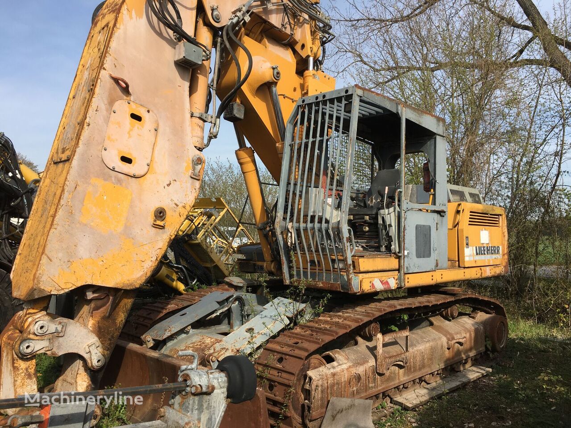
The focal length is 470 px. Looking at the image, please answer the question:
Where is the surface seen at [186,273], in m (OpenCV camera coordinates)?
(-1.69, 1.01, 8.00)

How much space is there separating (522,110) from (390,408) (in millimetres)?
8113

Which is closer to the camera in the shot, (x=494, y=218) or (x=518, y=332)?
(x=494, y=218)

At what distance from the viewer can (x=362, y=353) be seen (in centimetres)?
440

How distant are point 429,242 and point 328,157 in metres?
1.56

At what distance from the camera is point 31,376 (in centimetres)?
265

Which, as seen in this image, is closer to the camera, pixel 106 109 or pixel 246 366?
pixel 246 366

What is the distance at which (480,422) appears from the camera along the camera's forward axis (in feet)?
14.7

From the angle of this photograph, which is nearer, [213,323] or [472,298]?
[213,323]

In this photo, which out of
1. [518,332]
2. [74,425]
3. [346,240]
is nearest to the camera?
[74,425]

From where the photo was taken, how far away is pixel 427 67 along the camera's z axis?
443 inches

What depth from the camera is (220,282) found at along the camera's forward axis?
27.5 ft

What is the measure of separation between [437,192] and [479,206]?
125 cm

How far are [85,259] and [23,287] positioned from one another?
38 centimetres

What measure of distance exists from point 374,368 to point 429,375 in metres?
1.27

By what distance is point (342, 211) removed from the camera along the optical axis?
4.12 m

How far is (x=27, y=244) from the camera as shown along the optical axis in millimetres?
2984

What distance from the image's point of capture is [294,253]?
4.54 m

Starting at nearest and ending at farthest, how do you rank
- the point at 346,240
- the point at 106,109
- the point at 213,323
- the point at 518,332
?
the point at 106,109
the point at 346,240
the point at 213,323
the point at 518,332

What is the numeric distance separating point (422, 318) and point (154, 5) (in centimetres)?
458

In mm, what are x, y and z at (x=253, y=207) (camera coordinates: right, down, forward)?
(-356, -66, 5172)

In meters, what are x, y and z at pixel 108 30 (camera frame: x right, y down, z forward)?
(-1.24, -1.28, 3.28)

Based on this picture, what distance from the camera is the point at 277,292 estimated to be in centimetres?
587
